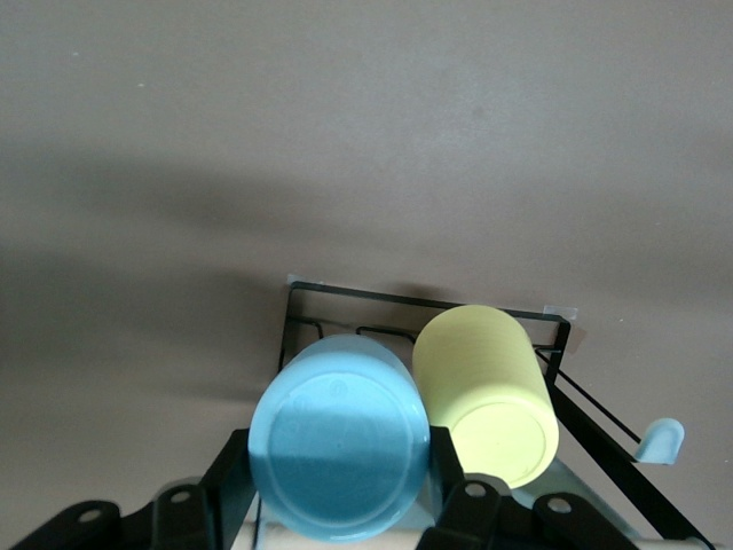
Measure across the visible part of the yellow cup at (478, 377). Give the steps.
True size ≈ 9.9 cm
Edge pixels: (454, 309), (518, 488)
Size in the image = √((518 − 454)² + (488 − 309)²) = 190 px
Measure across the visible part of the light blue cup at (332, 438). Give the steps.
True size ≈ 5.7 cm
Edge pixels: (249, 438), (430, 438)
Size in the image = 430 − 249 = 181 px
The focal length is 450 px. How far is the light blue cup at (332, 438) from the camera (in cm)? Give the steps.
Depth = focal length × true size / size in the image = 450 × 5.7 / 181 = 14.2 cm
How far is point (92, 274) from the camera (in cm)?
31.3
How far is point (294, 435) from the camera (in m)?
0.138
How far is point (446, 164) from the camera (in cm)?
32.6
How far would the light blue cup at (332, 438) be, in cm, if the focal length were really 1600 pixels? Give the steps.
Depth = focal length × true size / size in the image = 1600 × 5.7 / 181 = 50.4 cm
